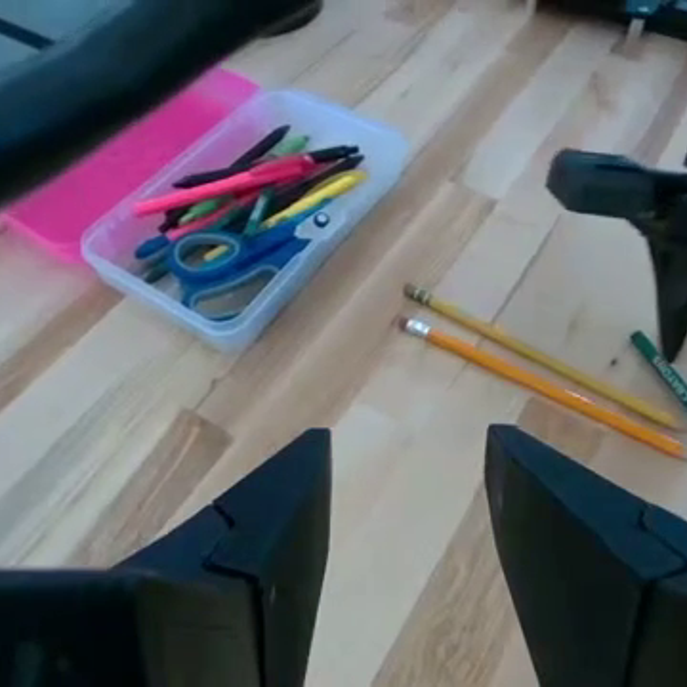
Pushing the orange pencil at (x=518, y=374) from its right side in the image, would it travel toward the edge or the middle of the photo? -> the middle
After flipping this image so top swaps with bottom, is the orange pencil at (x=518, y=374) on the right or left? -> right
